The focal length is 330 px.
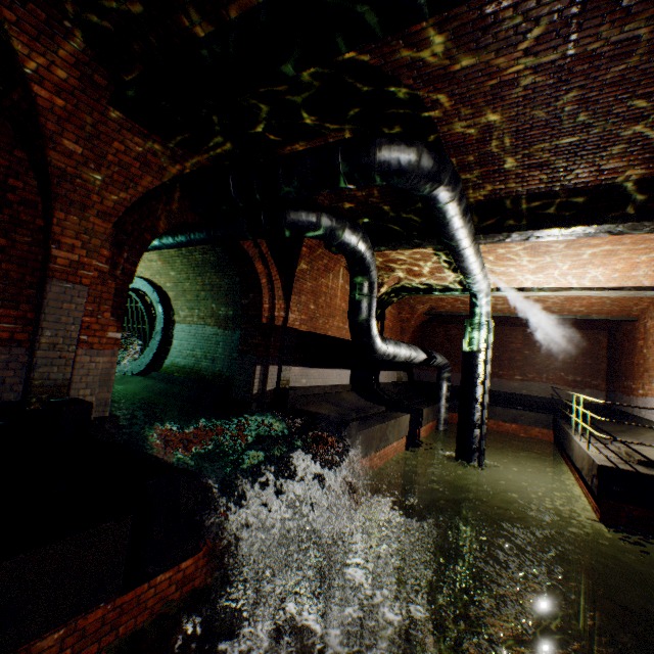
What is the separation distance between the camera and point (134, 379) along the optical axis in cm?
1083

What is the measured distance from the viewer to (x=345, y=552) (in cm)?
736

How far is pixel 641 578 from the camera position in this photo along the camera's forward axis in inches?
257

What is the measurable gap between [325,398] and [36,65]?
8737 millimetres

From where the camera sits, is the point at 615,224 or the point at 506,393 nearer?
the point at 615,224

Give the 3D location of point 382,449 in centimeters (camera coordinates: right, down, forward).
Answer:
(155, 340, 912)

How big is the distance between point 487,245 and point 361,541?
7.87m

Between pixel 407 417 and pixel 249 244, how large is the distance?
291 inches

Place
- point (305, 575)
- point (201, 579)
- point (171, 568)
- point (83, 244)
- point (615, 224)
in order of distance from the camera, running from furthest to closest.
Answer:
1. point (305, 575)
2. point (615, 224)
3. point (83, 244)
4. point (201, 579)
5. point (171, 568)

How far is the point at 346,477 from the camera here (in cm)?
721

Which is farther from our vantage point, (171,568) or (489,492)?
(489,492)

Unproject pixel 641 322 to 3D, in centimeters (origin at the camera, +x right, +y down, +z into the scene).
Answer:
(1169, -17, 1216)

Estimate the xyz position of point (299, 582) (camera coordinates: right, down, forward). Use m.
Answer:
(-0.48, 4.58, 5.86)

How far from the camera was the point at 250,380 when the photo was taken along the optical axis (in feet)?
25.9

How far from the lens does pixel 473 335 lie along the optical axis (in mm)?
10656

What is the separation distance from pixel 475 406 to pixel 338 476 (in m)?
5.70

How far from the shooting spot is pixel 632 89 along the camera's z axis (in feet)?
11.2

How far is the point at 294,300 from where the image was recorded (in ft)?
27.9

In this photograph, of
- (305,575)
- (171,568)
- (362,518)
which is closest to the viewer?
(171,568)

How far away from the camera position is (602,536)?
688 centimetres

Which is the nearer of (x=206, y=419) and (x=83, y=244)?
(x=83, y=244)

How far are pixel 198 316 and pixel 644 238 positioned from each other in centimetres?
1112

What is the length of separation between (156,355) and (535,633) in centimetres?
1308
